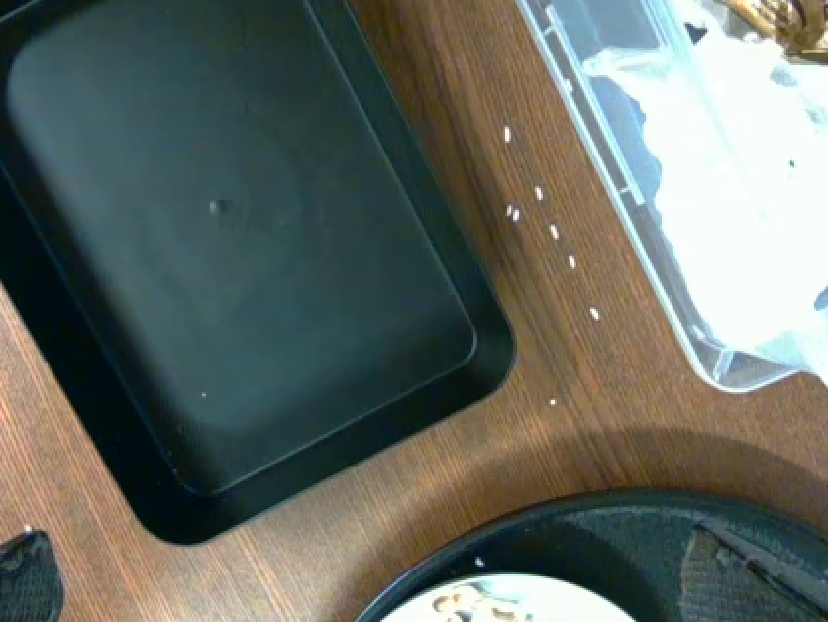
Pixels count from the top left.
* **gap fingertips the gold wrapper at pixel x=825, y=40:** 336 mm
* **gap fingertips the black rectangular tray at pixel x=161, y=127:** 272 mm
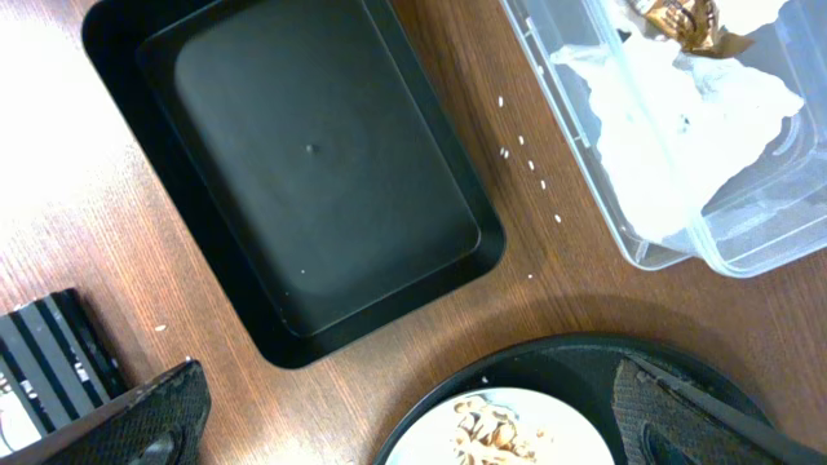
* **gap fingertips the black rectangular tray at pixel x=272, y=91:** 275 mm
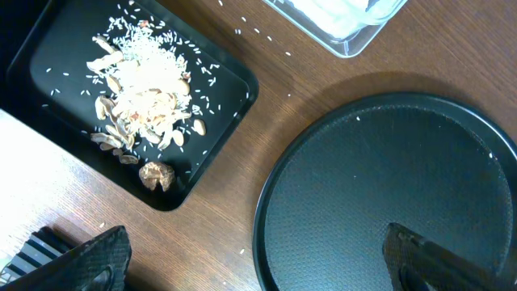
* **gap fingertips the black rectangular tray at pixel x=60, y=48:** 349 mm
